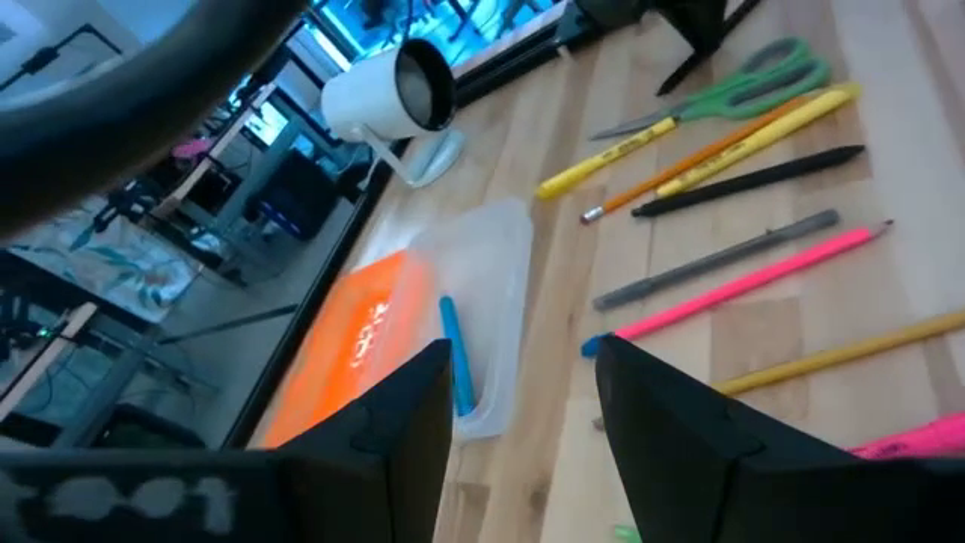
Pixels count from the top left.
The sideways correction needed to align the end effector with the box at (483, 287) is 0.014 m left.
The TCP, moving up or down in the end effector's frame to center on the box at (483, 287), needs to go 0.103 m down.
